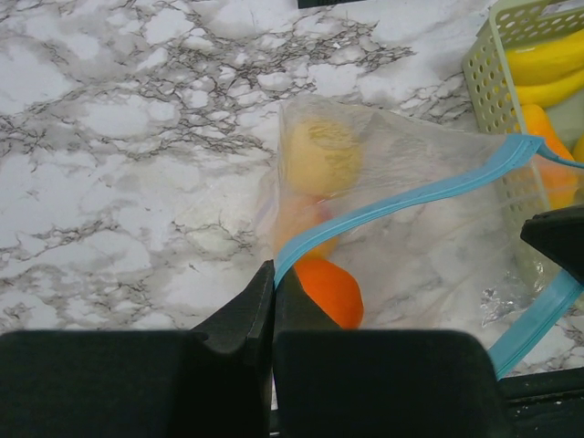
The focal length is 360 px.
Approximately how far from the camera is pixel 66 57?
421 millimetres

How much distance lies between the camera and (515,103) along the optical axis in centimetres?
32.2

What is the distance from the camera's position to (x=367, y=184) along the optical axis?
0.398 meters

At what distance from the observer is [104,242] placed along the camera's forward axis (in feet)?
1.330

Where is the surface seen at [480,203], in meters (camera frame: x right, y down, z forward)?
(0.208, -0.022, 0.399)

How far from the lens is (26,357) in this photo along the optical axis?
1.24 inches

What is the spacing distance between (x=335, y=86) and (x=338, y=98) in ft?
0.048

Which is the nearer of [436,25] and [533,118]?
[533,118]

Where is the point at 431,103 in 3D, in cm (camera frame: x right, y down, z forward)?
(15.6, -13.7, 40.8)

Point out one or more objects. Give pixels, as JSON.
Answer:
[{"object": "light blue zipper", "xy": [401, 202]}]

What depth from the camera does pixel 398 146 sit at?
1.346 ft

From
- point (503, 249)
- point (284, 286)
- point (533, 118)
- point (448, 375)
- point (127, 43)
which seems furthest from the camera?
point (127, 43)

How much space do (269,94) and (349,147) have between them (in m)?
0.111

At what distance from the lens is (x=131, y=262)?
403mm

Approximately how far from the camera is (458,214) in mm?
399

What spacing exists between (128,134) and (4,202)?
0.165 metres

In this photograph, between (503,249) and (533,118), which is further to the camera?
(503,249)

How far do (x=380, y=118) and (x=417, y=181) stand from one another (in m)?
0.083
